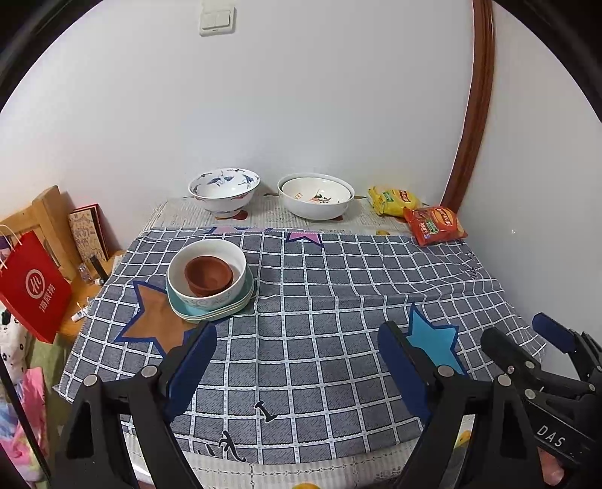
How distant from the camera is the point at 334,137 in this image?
57.6 centimetres

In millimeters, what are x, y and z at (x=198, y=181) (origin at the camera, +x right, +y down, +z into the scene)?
(-259, -209, 544)

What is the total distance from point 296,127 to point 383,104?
0.263 meters

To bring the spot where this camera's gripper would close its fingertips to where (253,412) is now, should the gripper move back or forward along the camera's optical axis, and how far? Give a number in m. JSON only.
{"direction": "forward", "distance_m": 0.107}

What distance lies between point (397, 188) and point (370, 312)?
51.4 cm

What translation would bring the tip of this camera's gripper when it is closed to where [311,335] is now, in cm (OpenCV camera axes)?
(2.1, 7.5, 20.2)

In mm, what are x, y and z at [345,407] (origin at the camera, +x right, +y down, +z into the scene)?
(61, 186, 251)

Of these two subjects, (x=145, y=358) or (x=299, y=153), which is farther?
(x=299, y=153)

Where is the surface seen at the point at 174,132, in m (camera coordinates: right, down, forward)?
(-0.337, -0.352, 0.498)

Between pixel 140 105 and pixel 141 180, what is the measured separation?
0.237 metres

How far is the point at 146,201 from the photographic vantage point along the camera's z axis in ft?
1.995

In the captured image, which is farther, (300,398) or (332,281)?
(332,281)

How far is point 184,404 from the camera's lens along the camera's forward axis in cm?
7.0

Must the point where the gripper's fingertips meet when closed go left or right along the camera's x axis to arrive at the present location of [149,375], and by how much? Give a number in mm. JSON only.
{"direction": "left", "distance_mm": 55}

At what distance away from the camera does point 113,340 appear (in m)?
0.264

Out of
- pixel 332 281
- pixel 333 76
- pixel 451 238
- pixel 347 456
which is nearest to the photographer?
pixel 347 456

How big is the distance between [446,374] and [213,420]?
0.270 metres

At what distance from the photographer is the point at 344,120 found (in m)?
0.543

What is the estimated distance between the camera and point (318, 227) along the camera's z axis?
0.534 metres

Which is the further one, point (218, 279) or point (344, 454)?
point (218, 279)

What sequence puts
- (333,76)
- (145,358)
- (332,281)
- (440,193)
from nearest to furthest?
(145,358), (332,281), (333,76), (440,193)

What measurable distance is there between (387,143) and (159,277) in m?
0.684

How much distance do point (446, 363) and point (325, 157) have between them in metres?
0.584

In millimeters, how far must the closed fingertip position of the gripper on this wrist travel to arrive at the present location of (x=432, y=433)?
95

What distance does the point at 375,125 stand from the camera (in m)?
0.555

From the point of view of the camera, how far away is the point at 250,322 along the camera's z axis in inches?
12.98

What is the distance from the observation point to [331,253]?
0.474 meters
